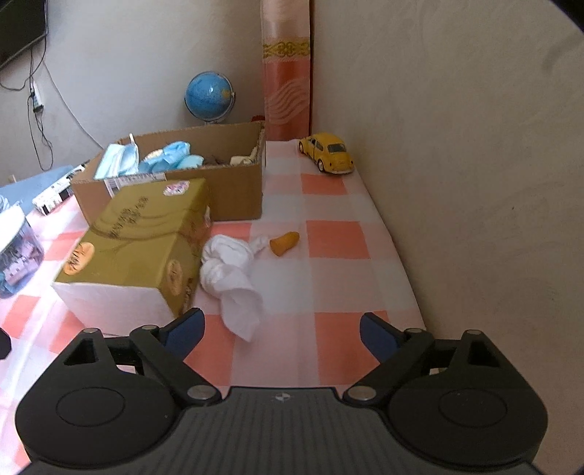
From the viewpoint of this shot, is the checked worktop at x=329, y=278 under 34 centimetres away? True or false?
True
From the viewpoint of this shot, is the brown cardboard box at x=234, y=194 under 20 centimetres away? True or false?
False
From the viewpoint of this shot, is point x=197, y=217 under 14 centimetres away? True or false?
False
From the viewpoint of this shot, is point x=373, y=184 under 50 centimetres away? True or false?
True
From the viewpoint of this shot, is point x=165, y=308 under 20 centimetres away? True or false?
True
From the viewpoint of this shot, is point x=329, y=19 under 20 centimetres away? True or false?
False
